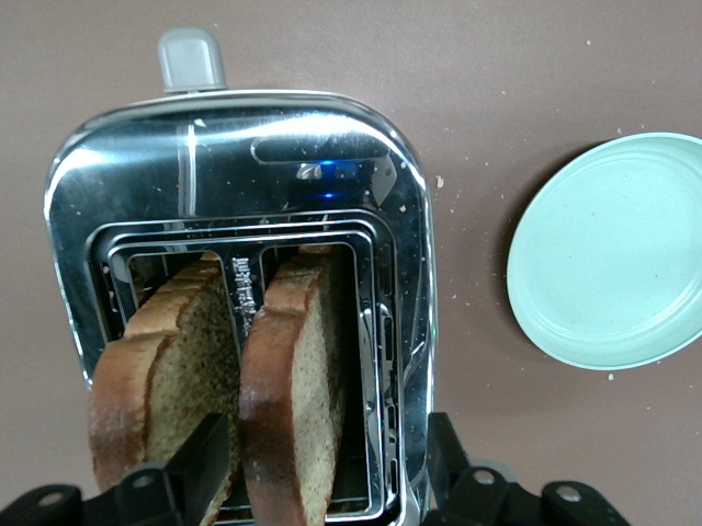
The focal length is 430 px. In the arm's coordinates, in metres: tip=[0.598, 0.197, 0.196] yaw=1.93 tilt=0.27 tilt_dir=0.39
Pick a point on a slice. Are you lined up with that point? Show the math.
Slice: pixel (169, 373)
Going straight down, the gripper lands at: (329, 405)
Gap right in the image ≈ -0.056 m
Gap up in the image ≈ 0.026 m
Image right, in the arm's axes = (cos(yaw), sin(yaw)) = (cos(1.93), sin(1.93)) = (-0.352, 0.936)
Image up, in the arm's axes = (-sin(yaw), cos(yaw)) = (-0.936, -0.352)
Move = gap right × image right + gap up × image up = -0.056 × (-0.352, 0.936) + 0.026 × (-0.936, -0.352) = (-0.005, -0.062) m
New position = tip + move = (0.598, 0.197) + (-0.005, -0.062) = (0.593, 0.135) m
Distance to move = √((-0.005)² + (-0.062)²) = 0.062 m
Lined up (within 0.02 m)? 0.062 ≥ 0.02, so no
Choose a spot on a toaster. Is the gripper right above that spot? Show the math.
Toaster: pixel (242, 178)
Going straight down, the gripper lands at: (329, 405)
Gap right in the image ≈ -0.028 m
Gap up in the image ≈ 0.094 m
Image right, in the arm's axes = (cos(yaw), sin(yaw)) = (cos(1.93), sin(1.93)) = (-0.352, 0.936)
Image up, in the arm's axes = (-sin(yaw), cos(yaw)) = (-0.936, -0.352)
Move = gap right × image right + gap up × image up = -0.028 × (-0.352, 0.936) + 0.094 × (-0.936, -0.352) = (-0.078, -0.059) m
New position = tip + move = (0.598, 0.197) + (-0.078, -0.059) = (0.520, 0.138) m
Distance to move = √((-0.078)² + (-0.059)²) = 0.098 m
Lined up (within 0.02 m)? 0.098 ≥ 0.02, so no
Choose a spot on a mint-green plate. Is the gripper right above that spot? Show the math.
Mint-green plate: pixel (606, 262)
Going straight down, the gripper lands at: (329, 405)
Gap right in the image ≈ 0.224 m
Gap up in the image ≈ -0.008 m, ignoring height (the point only appears above the landing spot because of the viewpoint)
Image right, in the arm's axes = (cos(yaw), sin(yaw)) = (cos(1.93), sin(1.93)) = (-0.352, 0.936)
Image up, in the arm's axes = (-sin(yaw), cos(yaw)) = (-0.936, -0.352)
Move = gap right × image right + gap up × image up = 0.224 × (-0.352, 0.936) + (-0.008) × (-0.936, -0.352) = (-0.071, 0.212) m
New position = tip + move = (0.598, 0.197) + (-0.071, 0.212) = (0.527, 0.409) m
Distance to move = √((-0.071)² + 0.212²) = 0.224 m
Lined up (within 0.02 m)? 0.224 ≥ 0.02, so no
